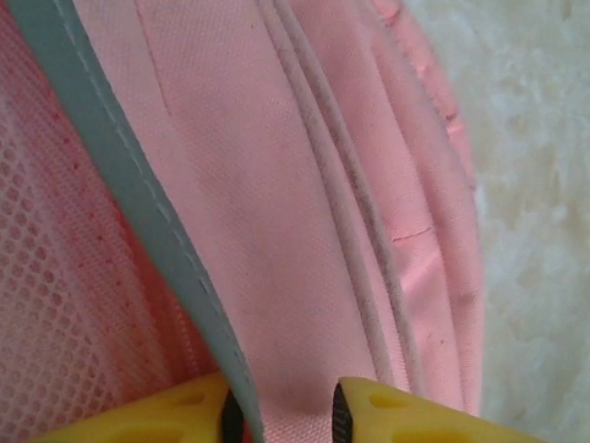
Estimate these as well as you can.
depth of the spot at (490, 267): 277 mm
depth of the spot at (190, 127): 109 mm
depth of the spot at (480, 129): 268 mm
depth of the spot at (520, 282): 293 mm
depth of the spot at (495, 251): 279 mm
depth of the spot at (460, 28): 257 mm
